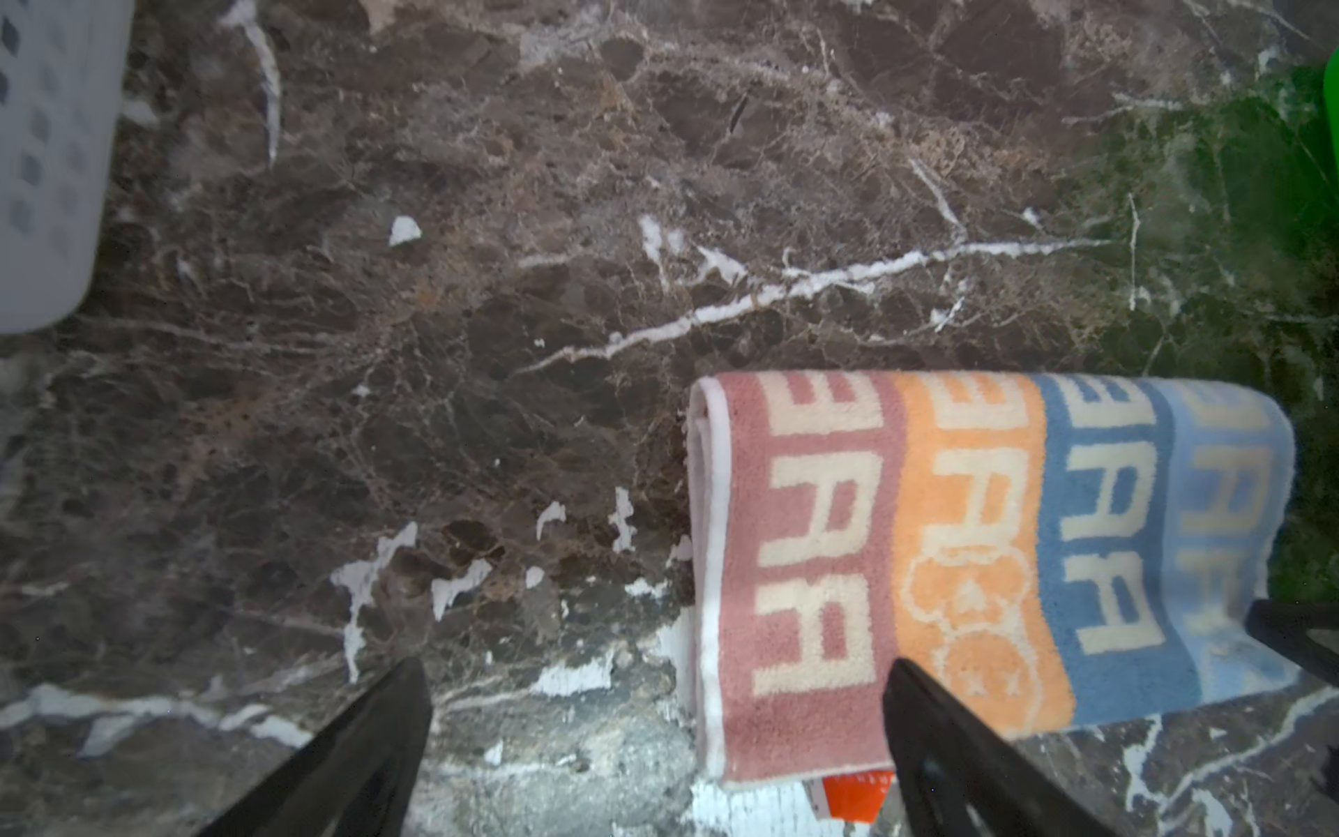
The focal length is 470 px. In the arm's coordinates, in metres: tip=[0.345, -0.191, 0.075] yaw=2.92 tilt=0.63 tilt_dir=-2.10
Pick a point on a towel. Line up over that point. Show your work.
Towel: at (1020, 530)
Going straight down, the gripper lands at: (603, 607)
Gap right in the picture ≈ 0.150 m
Gap up in the picture ≈ 0.022 m
Picture right, in the arm's axes = (cos(yaw), sin(yaw)) = (cos(2.92), sin(2.92)) = (-0.976, 0.220)
Picture up, in the arm's axes = (-sin(yaw), cos(yaw)) = (-0.220, -0.976)
Move = gap right × picture right + gap up × picture up = 0.150 × (-0.976, 0.220) + 0.022 × (-0.220, -0.976) = (-0.151, 0.012) m
Target = tip + move = (0.345, -0.191) + (-0.151, 0.012) = (0.194, -0.179) m
Distance to move = √((-0.151)² + 0.012²) = 0.151 m
Lined up to begin with (within 0.02 m)? 0.151 ≥ 0.02, so no
